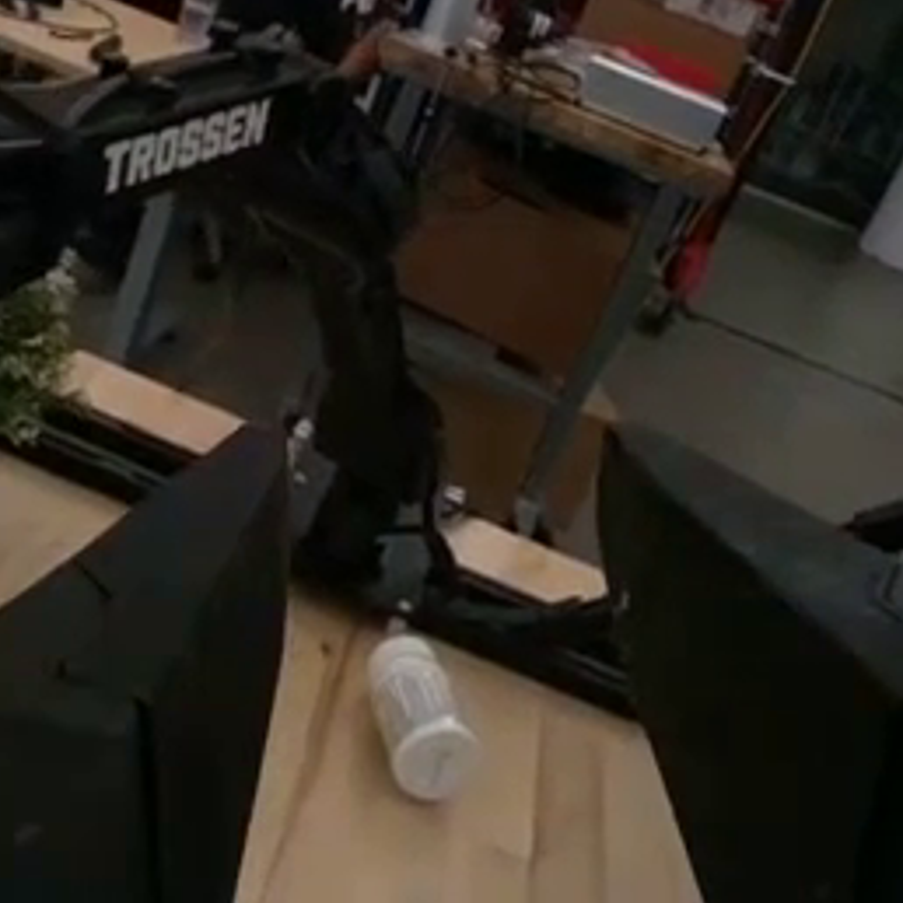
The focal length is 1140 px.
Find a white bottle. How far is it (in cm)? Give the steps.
Pixel: (432, 743)
Opposite edges: (382, 641), (450, 791)
Apparent size = √((450 - 382)² + (791 - 641)²) = 165 px
Real size ≈ 9.9 cm
Depth = focal length × real size / apparent size = 1140 × 9.9 / 165 = 68.4 cm
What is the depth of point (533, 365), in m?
2.718
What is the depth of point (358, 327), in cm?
62.6
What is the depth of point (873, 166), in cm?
585.9
